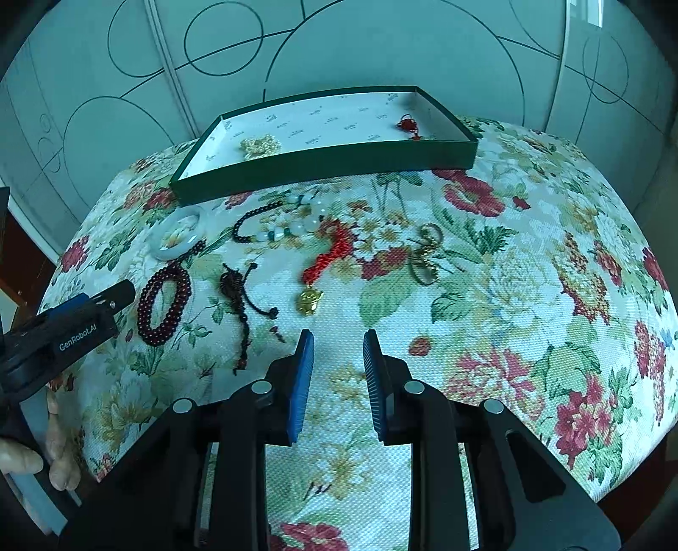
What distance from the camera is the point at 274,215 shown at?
0.23m

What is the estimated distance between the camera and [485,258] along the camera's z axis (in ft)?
0.58

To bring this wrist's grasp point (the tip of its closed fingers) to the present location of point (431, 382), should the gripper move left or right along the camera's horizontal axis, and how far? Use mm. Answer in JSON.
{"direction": "right", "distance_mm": 51}

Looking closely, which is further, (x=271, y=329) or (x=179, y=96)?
(x=179, y=96)

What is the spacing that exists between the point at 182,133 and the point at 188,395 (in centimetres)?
51.8

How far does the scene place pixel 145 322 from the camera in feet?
0.55

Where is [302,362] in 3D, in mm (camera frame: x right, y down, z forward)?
(-14, 34, 96)

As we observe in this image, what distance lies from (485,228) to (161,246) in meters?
0.31

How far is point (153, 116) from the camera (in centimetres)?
36.9

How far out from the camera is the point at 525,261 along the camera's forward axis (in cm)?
17.1

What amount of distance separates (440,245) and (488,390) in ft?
0.36

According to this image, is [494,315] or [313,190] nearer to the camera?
[494,315]

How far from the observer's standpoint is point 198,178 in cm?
22.6

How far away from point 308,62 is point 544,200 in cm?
39.3

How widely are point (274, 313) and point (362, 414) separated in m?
0.09

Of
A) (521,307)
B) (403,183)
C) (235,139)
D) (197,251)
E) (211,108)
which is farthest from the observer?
(211,108)

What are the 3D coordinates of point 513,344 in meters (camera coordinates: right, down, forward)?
(0.112, 0.045, 0.137)

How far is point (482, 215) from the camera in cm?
20.2

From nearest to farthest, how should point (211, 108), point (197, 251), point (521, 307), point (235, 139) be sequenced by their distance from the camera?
1. point (521, 307)
2. point (197, 251)
3. point (235, 139)
4. point (211, 108)

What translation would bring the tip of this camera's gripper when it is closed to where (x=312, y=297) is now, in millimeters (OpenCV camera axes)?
(-19, -21, 37)

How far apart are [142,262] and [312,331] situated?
200mm

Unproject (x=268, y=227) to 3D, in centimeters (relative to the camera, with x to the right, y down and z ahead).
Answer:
(-6.1, -4.0, 21.7)

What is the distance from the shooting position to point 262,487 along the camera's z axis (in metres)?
0.04

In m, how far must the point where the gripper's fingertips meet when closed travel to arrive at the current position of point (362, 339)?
0.03

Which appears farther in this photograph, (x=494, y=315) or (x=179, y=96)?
(x=179, y=96)

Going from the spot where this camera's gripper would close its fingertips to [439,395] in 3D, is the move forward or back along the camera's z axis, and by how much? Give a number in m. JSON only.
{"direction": "back", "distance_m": 0.057}

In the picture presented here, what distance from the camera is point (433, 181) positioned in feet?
0.77
